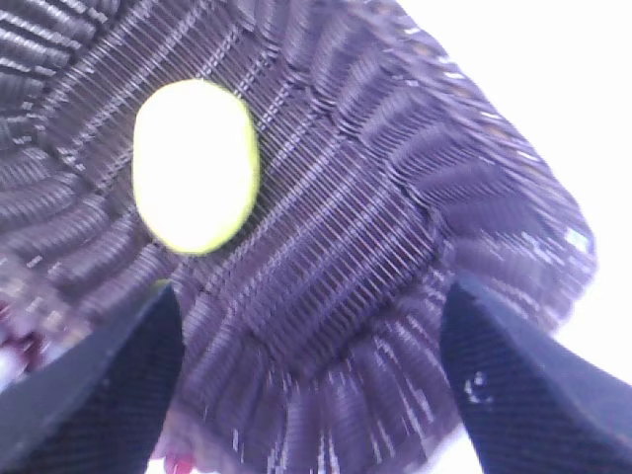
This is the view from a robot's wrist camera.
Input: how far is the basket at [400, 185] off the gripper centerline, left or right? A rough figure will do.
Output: Right by 5 cm
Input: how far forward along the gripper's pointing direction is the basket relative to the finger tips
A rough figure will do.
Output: 16 cm
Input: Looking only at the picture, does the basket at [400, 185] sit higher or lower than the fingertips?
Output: Higher
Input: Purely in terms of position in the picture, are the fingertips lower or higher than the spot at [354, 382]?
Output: Higher
